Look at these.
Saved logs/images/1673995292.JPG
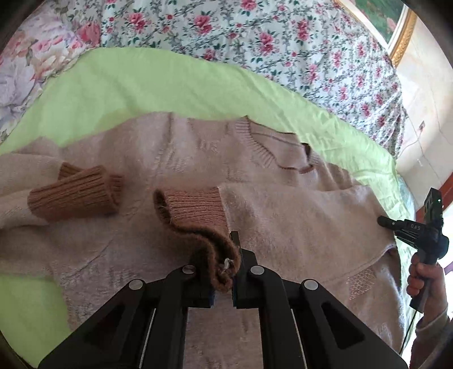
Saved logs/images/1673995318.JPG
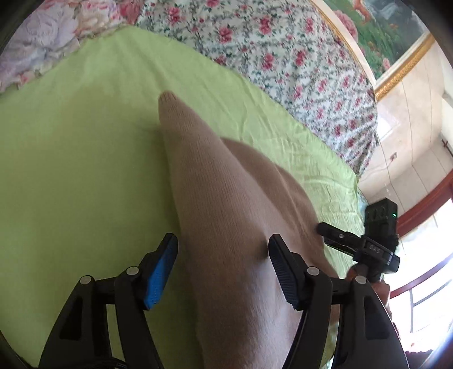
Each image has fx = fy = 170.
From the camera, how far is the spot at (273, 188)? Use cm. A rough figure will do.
22 cm.
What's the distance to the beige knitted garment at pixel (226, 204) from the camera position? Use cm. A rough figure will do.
13 cm.
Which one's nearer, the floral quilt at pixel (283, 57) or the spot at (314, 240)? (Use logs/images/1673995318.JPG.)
The spot at (314, 240).
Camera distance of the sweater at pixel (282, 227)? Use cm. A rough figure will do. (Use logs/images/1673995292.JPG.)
18 cm.
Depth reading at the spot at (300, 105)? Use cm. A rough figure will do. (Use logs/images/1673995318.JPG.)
49 cm.
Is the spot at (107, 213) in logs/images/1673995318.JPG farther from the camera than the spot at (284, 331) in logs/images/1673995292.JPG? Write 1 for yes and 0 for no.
1
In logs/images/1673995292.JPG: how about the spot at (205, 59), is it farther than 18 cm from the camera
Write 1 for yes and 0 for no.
1
